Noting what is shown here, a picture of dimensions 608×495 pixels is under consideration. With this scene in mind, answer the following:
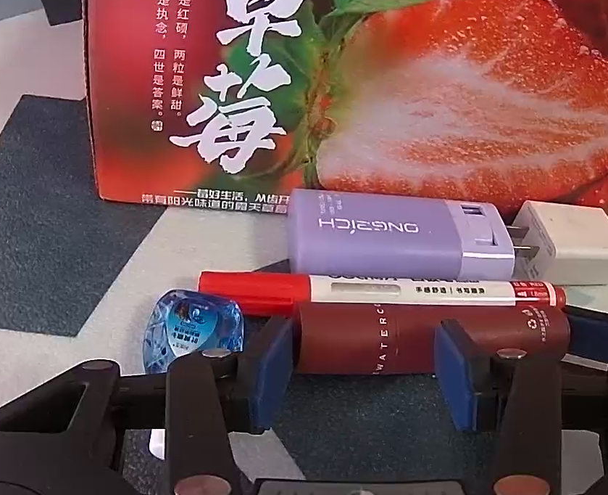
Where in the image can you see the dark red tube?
[427, 338]

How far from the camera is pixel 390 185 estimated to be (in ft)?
0.71

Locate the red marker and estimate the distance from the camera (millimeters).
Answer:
[380, 291], 183 millimeters

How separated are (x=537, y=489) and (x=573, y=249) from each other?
176mm

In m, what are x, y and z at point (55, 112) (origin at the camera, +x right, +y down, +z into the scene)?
(-0.129, -0.066, 0.251)

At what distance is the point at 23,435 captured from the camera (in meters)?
0.07

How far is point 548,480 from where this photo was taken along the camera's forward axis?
2.39 inches

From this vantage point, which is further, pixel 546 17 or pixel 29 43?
pixel 29 43

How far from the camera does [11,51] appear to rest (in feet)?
0.94

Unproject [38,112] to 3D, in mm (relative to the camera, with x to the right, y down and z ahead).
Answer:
(-138, -65, 249)

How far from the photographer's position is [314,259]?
190 mm

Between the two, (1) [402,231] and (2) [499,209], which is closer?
(1) [402,231]

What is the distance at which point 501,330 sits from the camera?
0.566ft

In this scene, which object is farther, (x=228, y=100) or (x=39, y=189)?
(x=39, y=189)

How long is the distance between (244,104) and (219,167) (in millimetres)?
29

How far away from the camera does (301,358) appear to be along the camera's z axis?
0.534 feet

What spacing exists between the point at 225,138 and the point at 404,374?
106mm

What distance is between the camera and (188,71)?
0.17 metres

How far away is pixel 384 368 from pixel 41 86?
0.23 m
